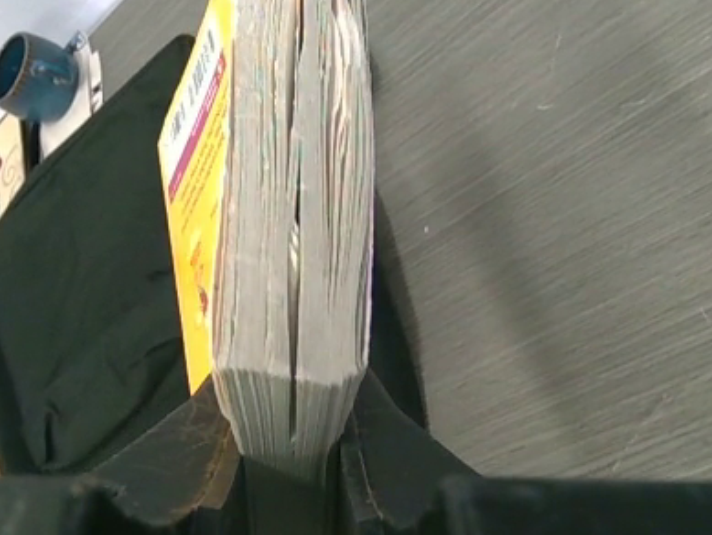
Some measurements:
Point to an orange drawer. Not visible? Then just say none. none
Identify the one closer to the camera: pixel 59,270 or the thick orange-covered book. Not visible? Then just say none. The thick orange-covered book
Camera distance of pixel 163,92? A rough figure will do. 21 in
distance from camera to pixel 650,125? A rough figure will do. 14 in
